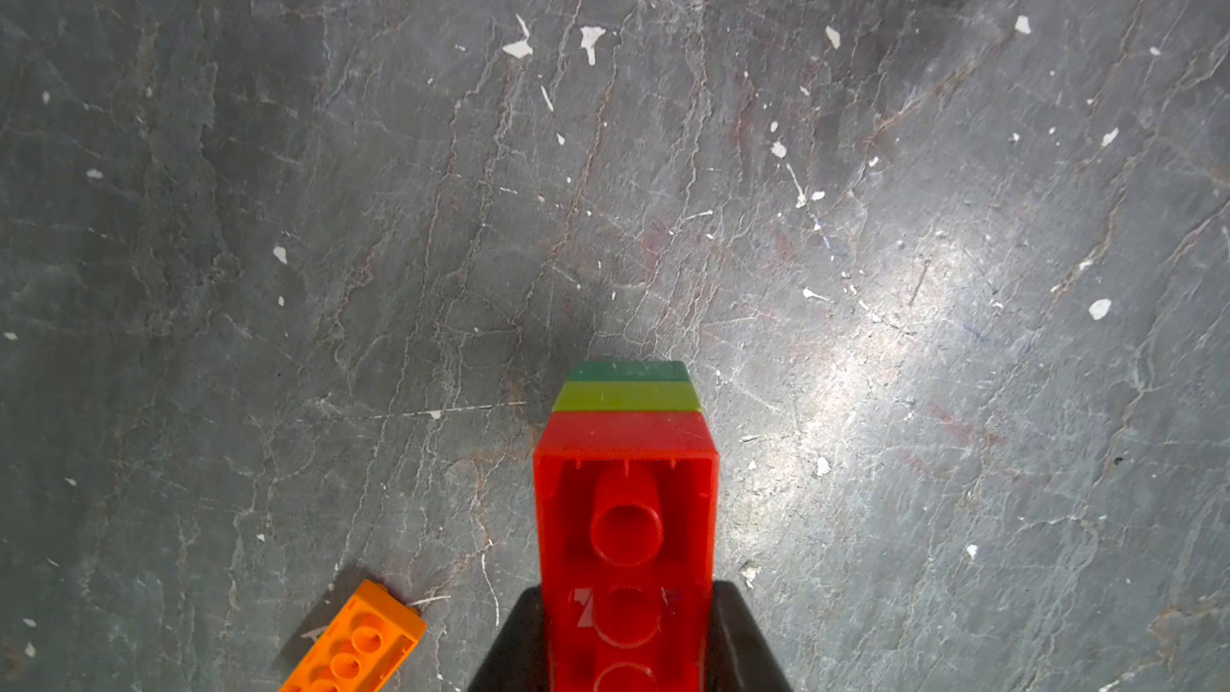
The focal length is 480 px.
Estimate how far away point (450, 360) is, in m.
0.180
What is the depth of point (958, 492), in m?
0.186
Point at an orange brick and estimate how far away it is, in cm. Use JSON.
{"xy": [375, 632], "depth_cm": 19.9}
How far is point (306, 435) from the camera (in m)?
0.188
